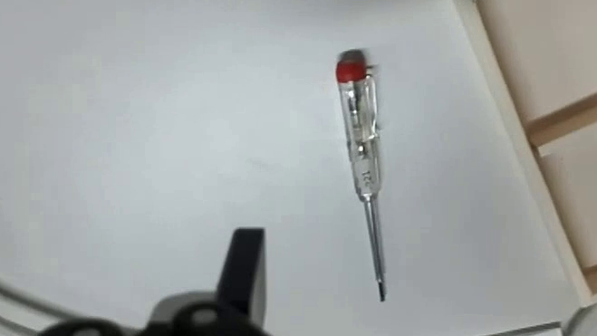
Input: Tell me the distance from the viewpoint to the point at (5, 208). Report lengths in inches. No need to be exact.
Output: 15in
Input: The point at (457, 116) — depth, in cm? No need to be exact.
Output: 34cm
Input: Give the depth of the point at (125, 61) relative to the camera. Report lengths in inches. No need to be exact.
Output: 14in
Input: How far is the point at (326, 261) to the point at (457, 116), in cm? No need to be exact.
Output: 11cm
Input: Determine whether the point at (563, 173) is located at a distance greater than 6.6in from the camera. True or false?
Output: true
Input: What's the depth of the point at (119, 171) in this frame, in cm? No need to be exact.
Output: 37cm
